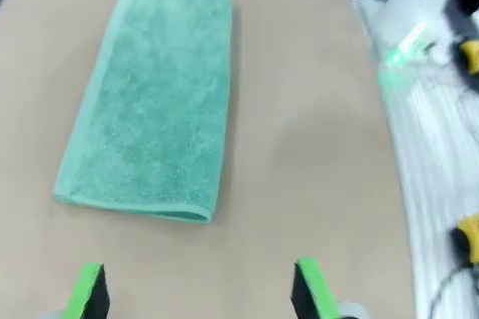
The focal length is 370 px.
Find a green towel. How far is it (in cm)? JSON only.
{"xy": [143, 154], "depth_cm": 38.9}
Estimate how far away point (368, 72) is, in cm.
49.1
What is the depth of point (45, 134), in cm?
39.1
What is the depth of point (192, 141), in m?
0.399
